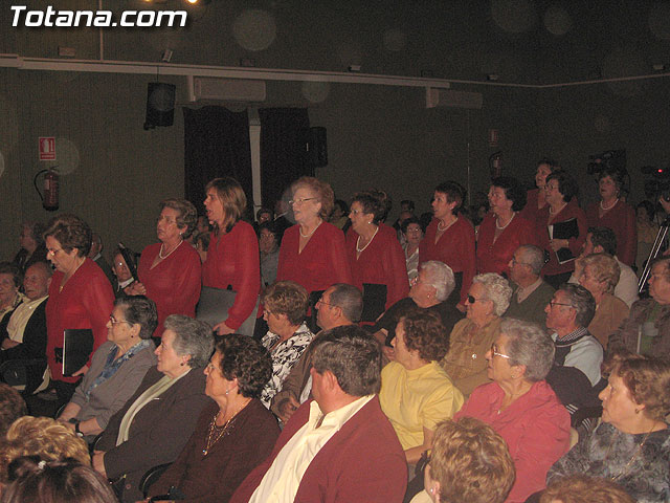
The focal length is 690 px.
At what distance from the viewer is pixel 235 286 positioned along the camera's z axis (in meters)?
3.74

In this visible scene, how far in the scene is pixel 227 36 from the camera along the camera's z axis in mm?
9070

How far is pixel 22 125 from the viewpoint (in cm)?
805

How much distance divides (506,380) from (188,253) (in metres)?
1.93

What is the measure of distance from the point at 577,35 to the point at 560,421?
10.5 metres

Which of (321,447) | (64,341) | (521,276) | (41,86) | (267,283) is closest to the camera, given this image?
(321,447)

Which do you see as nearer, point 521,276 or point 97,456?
point 97,456

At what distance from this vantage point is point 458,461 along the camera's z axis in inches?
70.1

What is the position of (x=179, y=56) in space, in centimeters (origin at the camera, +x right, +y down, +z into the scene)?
(-198, -249, 877)

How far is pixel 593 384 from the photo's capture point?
3.12 meters

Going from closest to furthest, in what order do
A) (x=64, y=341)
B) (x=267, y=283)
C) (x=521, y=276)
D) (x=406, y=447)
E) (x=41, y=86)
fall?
(x=406, y=447), (x=64, y=341), (x=521, y=276), (x=267, y=283), (x=41, y=86)

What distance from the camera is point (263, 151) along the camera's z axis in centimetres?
962

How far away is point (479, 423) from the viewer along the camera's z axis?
186cm

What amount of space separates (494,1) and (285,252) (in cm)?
874

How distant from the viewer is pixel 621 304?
386 centimetres

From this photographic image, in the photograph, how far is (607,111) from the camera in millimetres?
11273

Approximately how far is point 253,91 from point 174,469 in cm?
712

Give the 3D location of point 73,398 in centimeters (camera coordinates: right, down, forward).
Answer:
(-130, 73, 341)

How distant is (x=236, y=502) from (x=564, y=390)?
1402 millimetres

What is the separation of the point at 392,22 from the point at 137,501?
8.86 m

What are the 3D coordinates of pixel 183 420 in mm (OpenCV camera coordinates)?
(-618, 690, 2807)

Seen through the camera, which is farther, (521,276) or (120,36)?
(120,36)

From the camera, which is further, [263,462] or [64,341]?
[64,341]
